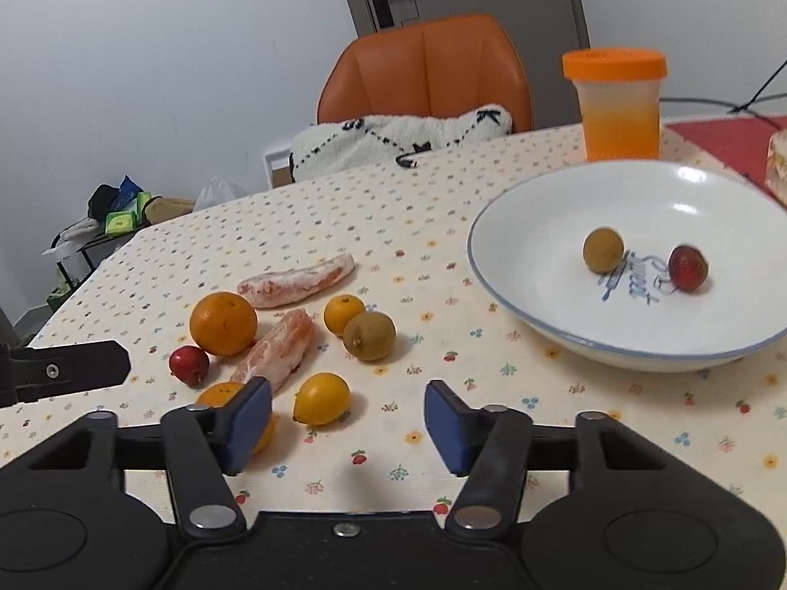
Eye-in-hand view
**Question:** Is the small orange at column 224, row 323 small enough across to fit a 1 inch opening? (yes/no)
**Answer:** no

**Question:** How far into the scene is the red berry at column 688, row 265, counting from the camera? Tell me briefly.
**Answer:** 7.5 inches from the camera.

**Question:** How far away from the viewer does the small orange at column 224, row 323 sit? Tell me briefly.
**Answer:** 10.4 inches.

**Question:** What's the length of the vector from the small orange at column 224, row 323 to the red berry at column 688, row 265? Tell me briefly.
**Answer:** ~10.5 inches

